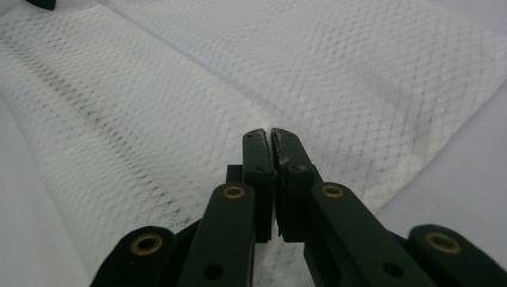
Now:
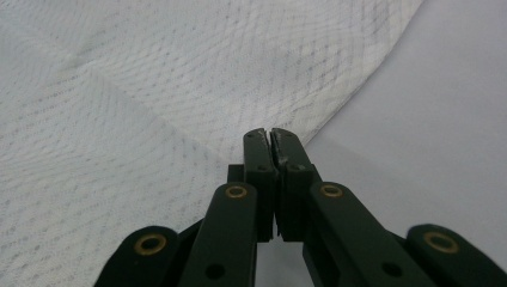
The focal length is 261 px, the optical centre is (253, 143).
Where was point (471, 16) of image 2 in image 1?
out of view
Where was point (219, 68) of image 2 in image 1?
[320, 65]
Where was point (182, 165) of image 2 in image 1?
hidden
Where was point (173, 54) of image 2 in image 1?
[280, 52]
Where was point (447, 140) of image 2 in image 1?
out of view
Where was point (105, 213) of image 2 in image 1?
hidden
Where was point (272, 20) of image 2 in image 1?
[364, 28]
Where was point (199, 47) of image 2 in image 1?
[301, 47]
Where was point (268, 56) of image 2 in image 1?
[362, 58]
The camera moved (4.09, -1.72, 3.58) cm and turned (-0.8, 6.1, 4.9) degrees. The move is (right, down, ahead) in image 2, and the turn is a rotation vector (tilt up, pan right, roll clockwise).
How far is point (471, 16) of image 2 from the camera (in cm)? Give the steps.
Same point in image 1: out of view, so can't triangulate
Estimated depth ≈ 13.5 cm
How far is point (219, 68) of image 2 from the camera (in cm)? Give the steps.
Same point in image 1: (320, 65)
Lens distortion: small
Corrected for the turn = (320, 65) rotated by (0.8, -6.1, -4.9) degrees = (284, 58)
Parallax in x = 284 - 219 = 65 px
Pixels from centre = 284 - 253 = 31 px
Depth = (focal length · move right - pixels from centre · move ahead) / parallax = (261 · 4.09 - 31 · 3.58) / 65 = (1067.49 - 110.98) / 65 = 956.51 / 65 = 14.7 cm
